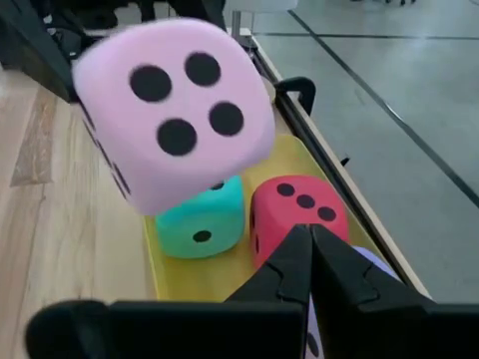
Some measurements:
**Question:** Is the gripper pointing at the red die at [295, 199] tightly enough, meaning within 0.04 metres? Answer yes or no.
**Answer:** No.

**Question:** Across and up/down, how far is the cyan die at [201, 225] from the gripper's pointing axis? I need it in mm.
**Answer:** 80 millimetres left and 83 millimetres down.

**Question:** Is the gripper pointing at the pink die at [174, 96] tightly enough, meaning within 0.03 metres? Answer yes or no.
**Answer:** No.

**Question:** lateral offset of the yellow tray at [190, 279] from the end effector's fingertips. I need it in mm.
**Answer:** 96 millimetres left.

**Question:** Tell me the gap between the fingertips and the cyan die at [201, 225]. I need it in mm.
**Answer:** 196 millimetres.

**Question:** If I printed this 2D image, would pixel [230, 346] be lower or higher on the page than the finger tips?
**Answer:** Lower.

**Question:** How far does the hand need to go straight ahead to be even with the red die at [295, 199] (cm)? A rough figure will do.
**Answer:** 17 centimetres.

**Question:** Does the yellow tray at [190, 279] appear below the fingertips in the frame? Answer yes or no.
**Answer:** Yes.

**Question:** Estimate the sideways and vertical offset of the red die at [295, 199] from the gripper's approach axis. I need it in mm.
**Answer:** 4 millimetres right and 64 millimetres down.

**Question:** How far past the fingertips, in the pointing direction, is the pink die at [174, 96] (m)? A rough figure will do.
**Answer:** 0.05 metres.

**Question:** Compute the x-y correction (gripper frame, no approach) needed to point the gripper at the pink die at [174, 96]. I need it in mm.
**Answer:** 57 millimetres left and 40 millimetres up.

